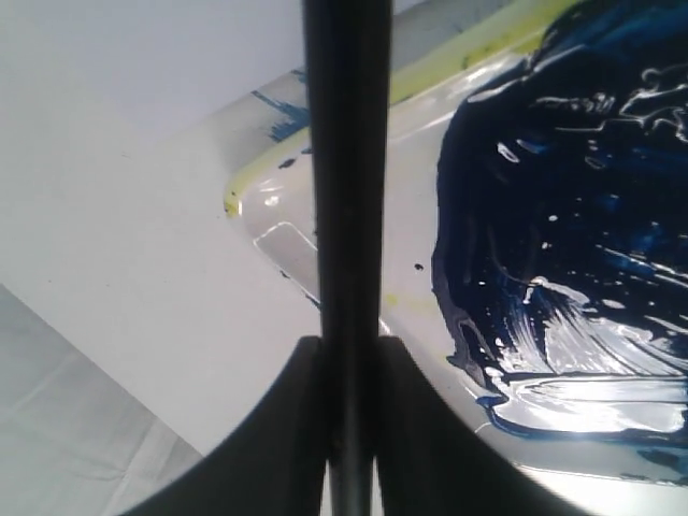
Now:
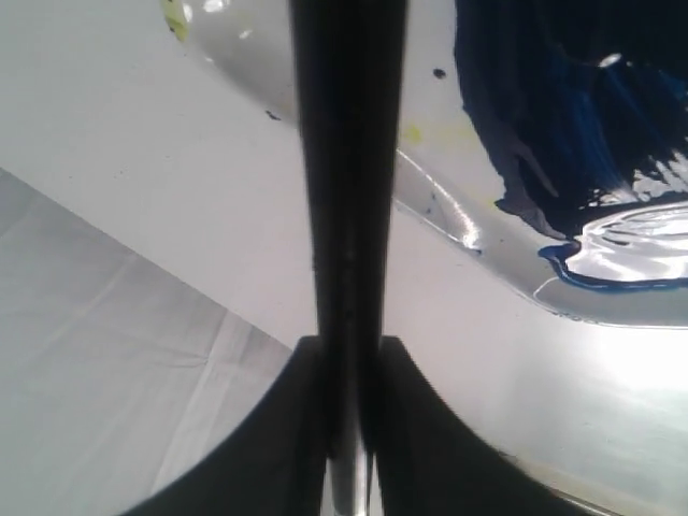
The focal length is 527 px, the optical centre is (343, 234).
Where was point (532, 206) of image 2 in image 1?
[474, 364]
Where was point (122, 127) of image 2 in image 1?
[130, 252]
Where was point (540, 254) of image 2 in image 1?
[477, 401]
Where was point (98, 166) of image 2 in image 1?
[85, 275]
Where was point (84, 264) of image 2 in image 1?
[22, 360]
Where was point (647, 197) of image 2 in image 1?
[560, 371]
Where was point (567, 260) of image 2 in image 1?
[497, 408]
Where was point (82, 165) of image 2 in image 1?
[68, 272]
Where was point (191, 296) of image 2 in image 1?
[122, 401]
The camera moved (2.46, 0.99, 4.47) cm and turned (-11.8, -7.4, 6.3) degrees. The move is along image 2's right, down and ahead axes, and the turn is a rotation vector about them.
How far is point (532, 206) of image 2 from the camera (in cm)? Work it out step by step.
Same point in image 1: (474, 364)
Lens distortion: small
With the camera's turn undone = (474, 364) rotated by (11.8, 7.4, -6.3) degrees = (553, 237)
Disparity in y = 237 − 206 = 31 px
Pixels from centre = 237 − 234 = 3 px
Depth = (focal length × move down − pixels from centre × move ahead) ÷ disparity = (527 × 0.99 − 3 × 4.47) ÷ 31 = (521.73 − 13.41) ÷ 31 = 508.32 ÷ 31 = 16.4 cm
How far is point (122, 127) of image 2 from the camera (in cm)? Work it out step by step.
Same point in image 1: (130, 252)
Lens distortion: small
With the camera's turn undone = (130, 252) rotated by (11.8, 7.4, -6.3) degrees = (201, 163)
Disparity in x = 201 − 122 = 79 px
Pixels from centre = 201 − 343 = -142 px
Depth = (focal length × move right − pixels from centre × move ahead) ÷ disparity = (527 × 2.46 − (-142) × 4.47) ÷ 79 = (1296.42 − (-634.74)) ÷ 79 = 1931.16 ÷ 79 = 24.4 cm
